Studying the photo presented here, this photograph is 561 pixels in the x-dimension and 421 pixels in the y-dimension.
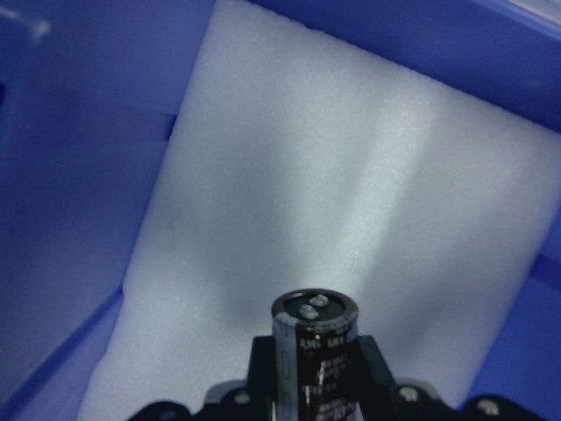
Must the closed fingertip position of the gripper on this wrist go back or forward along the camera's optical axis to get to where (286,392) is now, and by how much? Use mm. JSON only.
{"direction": "back", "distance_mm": 24}

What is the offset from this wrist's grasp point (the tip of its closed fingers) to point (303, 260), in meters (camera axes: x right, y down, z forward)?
(-0.001, -0.033, 0.052)

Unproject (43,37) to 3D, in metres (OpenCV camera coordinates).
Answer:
(-0.049, -0.034, 0.081)

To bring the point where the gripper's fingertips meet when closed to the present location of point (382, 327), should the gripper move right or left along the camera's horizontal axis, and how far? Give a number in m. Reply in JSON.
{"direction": "right", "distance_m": 0.042}

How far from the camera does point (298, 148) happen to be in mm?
201

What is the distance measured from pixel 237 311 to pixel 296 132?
0.099 meters

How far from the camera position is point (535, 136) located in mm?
203

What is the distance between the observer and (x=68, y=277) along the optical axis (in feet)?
0.454

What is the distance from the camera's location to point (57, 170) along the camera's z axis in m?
0.106

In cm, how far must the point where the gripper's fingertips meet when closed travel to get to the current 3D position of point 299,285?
5.8

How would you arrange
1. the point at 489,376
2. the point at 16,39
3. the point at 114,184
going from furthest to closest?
the point at 489,376 → the point at 114,184 → the point at 16,39

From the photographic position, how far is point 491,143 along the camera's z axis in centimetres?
20.3

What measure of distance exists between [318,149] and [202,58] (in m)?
0.070

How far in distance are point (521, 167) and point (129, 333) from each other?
222 millimetres

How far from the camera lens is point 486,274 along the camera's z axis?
0.217 metres

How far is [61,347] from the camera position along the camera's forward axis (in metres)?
0.155

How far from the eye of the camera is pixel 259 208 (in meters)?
0.206

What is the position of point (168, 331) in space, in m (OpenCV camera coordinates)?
(-0.063, 0.066, 0.217)

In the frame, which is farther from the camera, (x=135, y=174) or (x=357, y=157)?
(x=357, y=157)

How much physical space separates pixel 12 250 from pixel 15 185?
1.9 centimetres

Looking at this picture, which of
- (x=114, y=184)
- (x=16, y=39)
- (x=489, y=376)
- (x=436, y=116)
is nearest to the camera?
(x=16, y=39)

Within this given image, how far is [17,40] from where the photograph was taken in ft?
0.257

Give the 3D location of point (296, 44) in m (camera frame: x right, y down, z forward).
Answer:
(0.005, -0.078, 0.192)

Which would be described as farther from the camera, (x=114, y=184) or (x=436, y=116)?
(x=436, y=116)

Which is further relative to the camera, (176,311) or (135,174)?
(176,311)

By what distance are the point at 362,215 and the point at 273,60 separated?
0.290 ft

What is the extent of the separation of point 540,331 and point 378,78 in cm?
15.0
